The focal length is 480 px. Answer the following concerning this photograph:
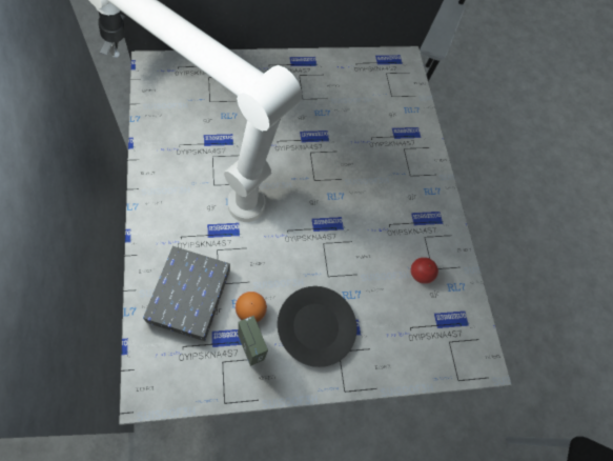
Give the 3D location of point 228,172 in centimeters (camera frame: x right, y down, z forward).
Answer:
(-19.0, -14.2, 114.4)

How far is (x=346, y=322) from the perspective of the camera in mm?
1258

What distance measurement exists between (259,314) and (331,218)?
0.37 m

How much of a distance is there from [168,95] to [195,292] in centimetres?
66.6

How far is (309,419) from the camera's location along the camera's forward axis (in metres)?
2.02

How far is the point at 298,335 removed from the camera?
4.054ft

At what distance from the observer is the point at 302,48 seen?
1.61 meters

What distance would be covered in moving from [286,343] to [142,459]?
1091 millimetres

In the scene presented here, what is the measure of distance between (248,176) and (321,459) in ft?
4.50

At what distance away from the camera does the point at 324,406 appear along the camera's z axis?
6.723 feet

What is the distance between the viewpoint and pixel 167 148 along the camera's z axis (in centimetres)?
139.4

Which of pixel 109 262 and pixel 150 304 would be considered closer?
pixel 150 304

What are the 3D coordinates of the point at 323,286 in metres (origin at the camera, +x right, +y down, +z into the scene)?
(0.044, 0.150, 1.278)

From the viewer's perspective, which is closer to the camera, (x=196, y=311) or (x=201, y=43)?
(x=201, y=43)

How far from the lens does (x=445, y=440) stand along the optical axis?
206.9 centimetres

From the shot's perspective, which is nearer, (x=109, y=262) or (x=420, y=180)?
(x=420, y=180)

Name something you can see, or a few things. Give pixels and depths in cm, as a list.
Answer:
- plate [317, 326]: 125.1 cm
- box [187, 293]: 118.0 cm

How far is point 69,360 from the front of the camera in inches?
46.56
